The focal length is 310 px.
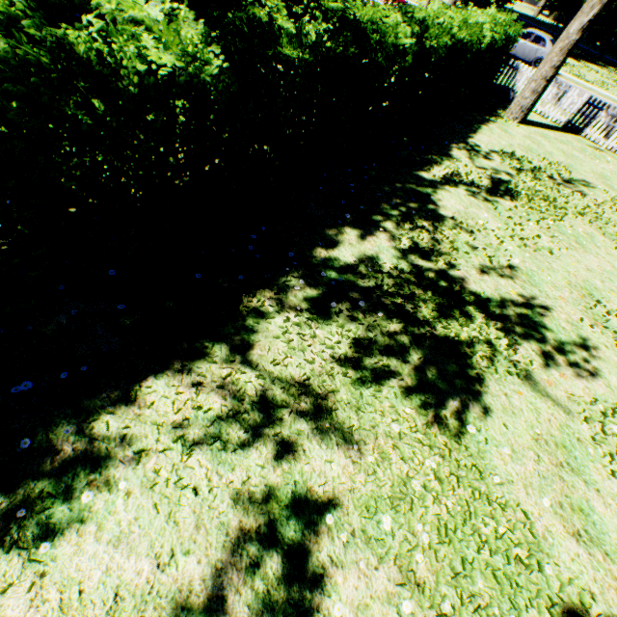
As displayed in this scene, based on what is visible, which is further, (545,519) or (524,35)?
(524,35)

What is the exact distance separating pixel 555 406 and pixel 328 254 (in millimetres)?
3968

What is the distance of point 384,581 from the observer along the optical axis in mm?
2727

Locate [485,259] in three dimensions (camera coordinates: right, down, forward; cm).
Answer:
(350, -96, 610)

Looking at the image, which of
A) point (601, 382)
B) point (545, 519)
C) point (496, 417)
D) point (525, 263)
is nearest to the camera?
point (545, 519)

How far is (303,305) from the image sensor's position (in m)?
4.33

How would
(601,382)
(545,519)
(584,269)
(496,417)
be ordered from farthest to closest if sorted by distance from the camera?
(584,269)
(601,382)
(496,417)
(545,519)

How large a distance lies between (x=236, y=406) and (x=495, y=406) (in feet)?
11.0

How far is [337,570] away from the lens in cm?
270

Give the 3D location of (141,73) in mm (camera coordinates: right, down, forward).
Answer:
(-1592, -2234, 2936)

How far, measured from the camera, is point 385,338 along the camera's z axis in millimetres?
4285

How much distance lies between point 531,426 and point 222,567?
399 cm

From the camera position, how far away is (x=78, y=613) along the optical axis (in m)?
2.20

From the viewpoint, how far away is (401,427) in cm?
361

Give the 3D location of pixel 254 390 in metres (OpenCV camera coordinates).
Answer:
(-0.61, 0.92, 3.45)

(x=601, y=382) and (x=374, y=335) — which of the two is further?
(x=601, y=382)

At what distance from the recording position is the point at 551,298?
5.88 metres

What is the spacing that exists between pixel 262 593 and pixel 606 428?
4969 millimetres

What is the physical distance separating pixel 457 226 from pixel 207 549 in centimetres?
683

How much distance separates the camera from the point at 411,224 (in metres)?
6.16

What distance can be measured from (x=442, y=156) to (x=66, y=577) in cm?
1047

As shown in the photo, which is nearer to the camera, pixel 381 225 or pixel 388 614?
pixel 388 614

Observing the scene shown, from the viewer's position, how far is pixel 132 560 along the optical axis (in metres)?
2.42
